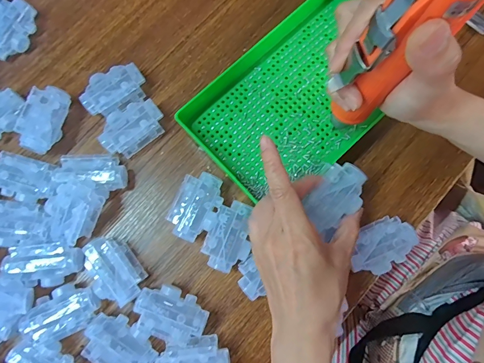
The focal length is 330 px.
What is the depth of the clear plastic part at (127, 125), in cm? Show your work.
Edges: (104, 148), (158, 107)
Actual size ≈ 7.3 cm
Apparent size = sqrt((158 - 104)^2 + (148 - 107)^2) = 68 px
Distance from the camera = focal length * actual size / apparent size = 330 * 7.3 / 68 = 35.4 cm
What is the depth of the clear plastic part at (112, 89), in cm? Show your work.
Edges: (81, 103), (143, 75)
Actual size ≈ 7.6 cm
Apparent size = sqrt((143 - 81)^2 + (103 - 75)^2) = 68 px
Distance from the camera = focal length * actual size / apparent size = 330 * 7.6 / 68 = 36.9 cm
